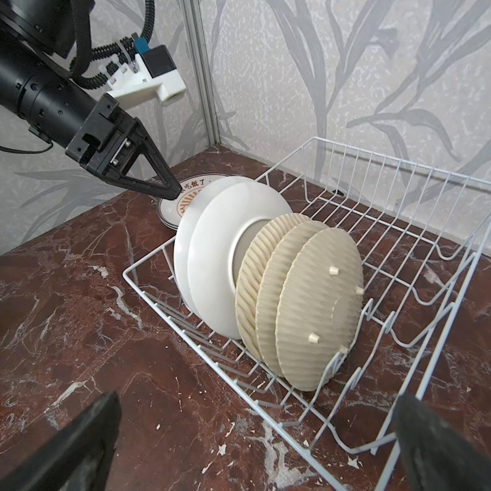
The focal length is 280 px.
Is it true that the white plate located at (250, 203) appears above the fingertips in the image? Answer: Yep.
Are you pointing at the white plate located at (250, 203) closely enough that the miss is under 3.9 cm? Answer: yep
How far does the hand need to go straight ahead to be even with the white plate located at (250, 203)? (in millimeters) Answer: 276 mm in the pointing direction.
